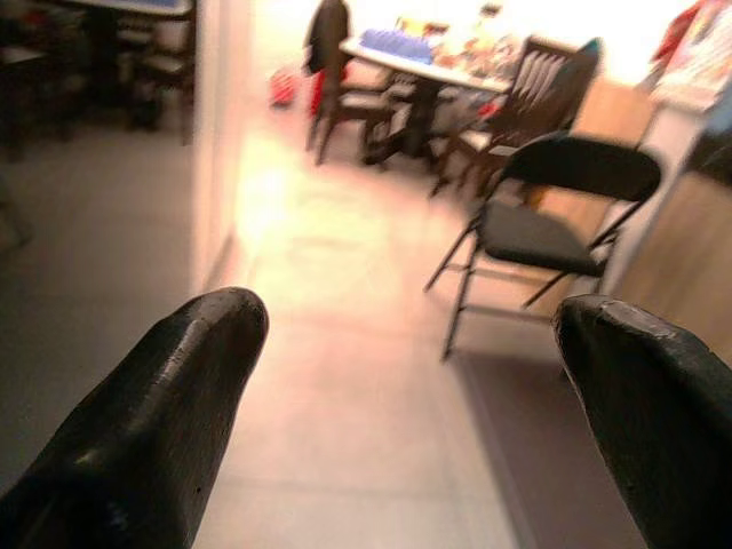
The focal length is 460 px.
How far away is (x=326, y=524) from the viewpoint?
85.3 cm

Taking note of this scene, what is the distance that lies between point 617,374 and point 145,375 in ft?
0.252

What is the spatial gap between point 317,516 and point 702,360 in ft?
3.027

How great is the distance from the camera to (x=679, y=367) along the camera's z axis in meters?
0.067

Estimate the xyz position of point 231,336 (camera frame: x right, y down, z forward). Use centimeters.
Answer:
(-2.4, 1.2, 8.6)

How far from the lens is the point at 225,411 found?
8.5cm

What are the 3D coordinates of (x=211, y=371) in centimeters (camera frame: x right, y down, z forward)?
(-2.5, 1.6, 7.6)

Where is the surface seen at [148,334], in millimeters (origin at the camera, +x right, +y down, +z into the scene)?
(-35, 10, 74)

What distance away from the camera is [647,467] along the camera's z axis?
0.237 ft

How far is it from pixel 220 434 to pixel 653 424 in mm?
72

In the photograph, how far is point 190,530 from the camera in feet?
0.234

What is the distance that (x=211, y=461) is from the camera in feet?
0.256

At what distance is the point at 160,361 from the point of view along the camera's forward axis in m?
0.067

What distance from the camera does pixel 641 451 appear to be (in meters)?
0.074

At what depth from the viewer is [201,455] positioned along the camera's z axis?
0.073 m
